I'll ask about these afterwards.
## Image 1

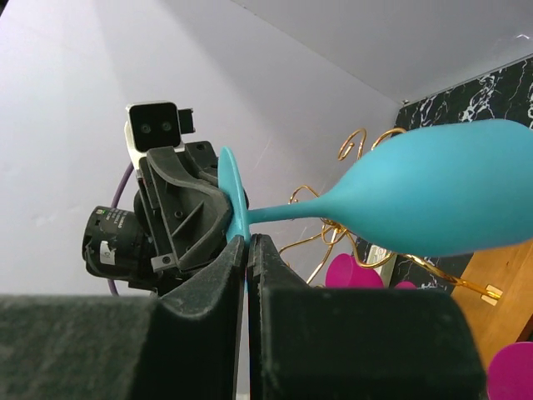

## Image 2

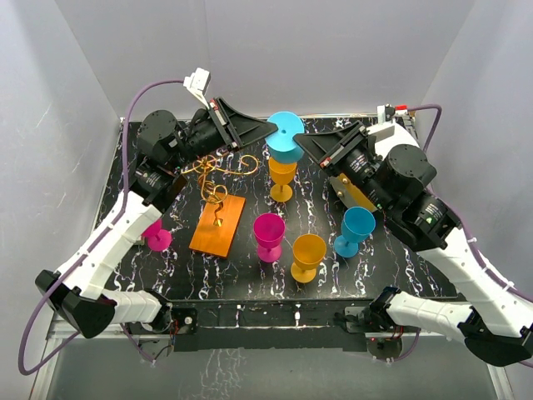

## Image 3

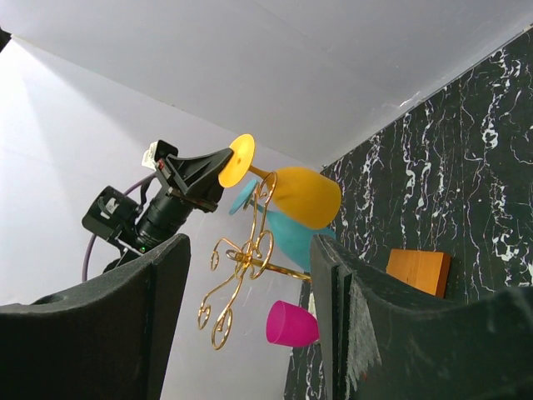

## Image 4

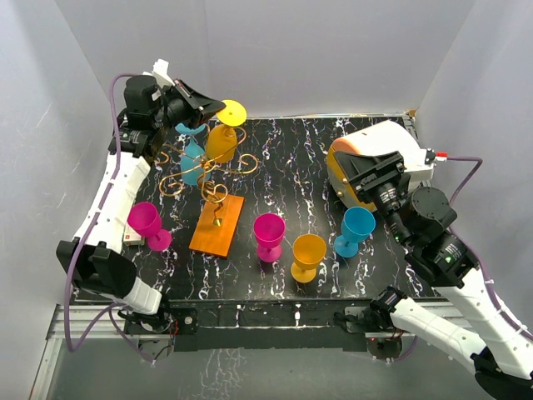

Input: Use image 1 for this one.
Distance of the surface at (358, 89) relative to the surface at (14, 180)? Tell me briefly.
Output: Roughly 86.3 cm in a straight line.
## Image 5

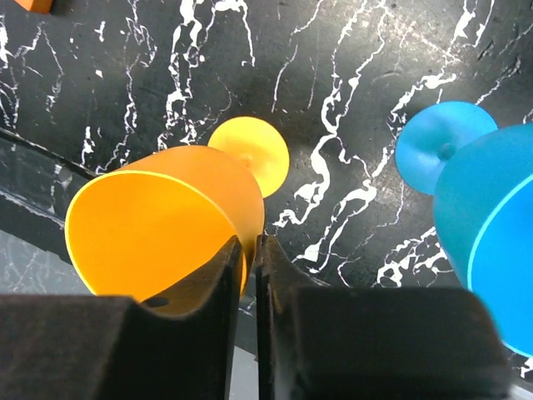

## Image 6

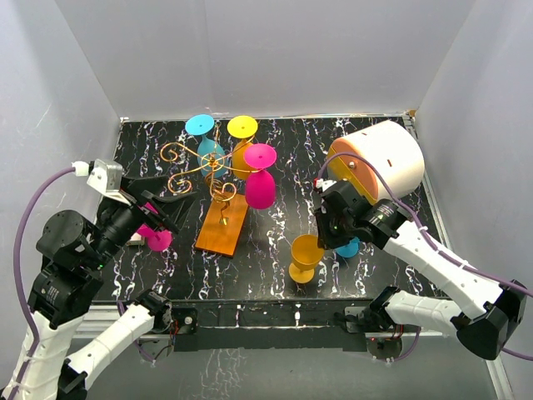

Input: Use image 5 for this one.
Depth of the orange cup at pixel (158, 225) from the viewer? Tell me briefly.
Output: It's 18.3 cm away.
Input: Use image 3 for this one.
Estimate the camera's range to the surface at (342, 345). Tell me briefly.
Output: Roughly 9.4 cm.
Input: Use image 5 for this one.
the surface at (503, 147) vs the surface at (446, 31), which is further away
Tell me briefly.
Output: The surface at (446, 31) is more distant.
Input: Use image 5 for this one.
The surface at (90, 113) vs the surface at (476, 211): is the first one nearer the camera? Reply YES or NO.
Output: NO
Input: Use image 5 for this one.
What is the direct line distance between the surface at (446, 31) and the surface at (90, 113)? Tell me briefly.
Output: My estimate is 30.1 cm.
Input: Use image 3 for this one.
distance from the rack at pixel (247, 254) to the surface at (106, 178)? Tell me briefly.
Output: About 57.4 cm.
